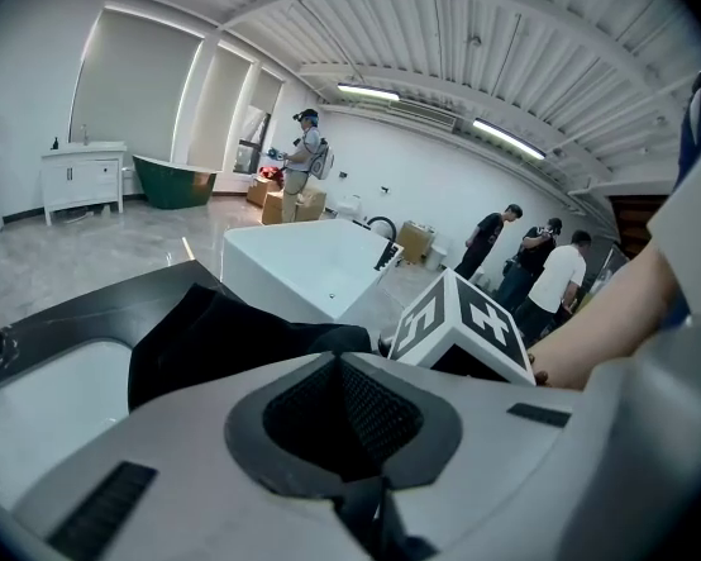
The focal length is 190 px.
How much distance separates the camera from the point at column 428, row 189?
378.7 centimetres or so.
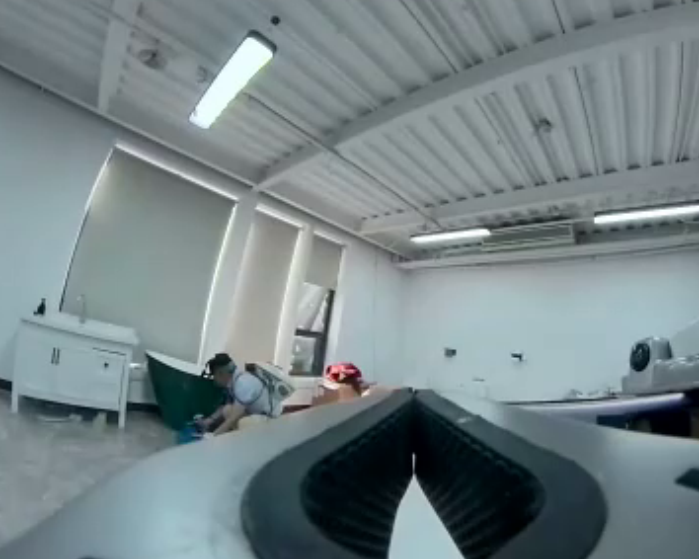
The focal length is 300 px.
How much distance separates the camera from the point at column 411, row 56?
159.8 centimetres or so.
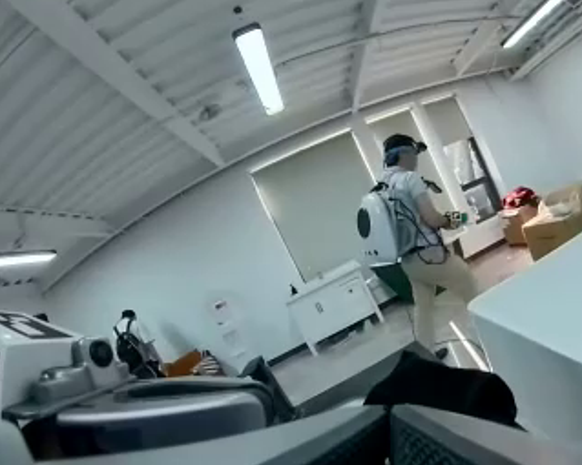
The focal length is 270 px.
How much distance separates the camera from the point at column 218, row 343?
389.4 centimetres or so.
